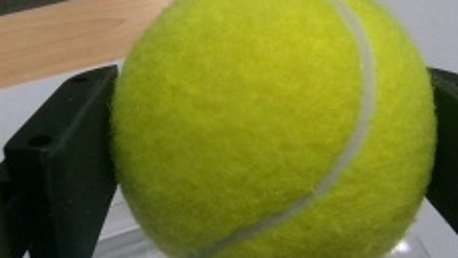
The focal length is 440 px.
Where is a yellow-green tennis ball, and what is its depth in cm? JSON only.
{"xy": [275, 101], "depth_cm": 7.7}
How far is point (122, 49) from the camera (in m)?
0.35
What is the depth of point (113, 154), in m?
0.10
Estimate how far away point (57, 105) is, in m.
0.09
